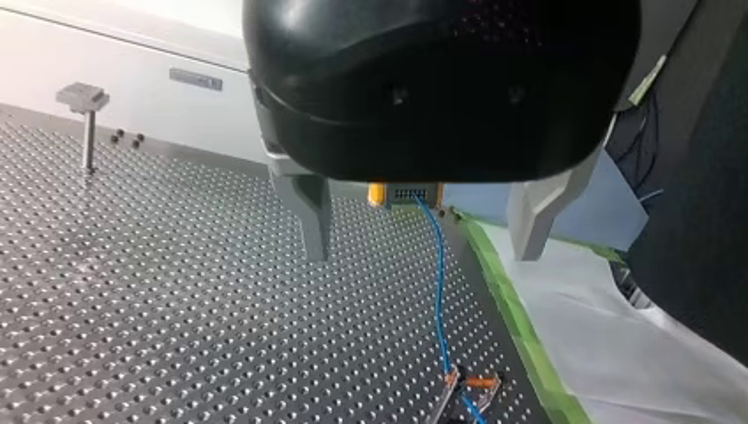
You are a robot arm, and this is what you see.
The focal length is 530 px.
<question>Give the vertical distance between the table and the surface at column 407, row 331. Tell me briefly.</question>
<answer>Measured up from the table, the surface at column 407, row 331 is at 0.0 inches.</answer>
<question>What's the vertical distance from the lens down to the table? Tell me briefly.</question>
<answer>The lens's height over the table is 13.8 inches.</answer>
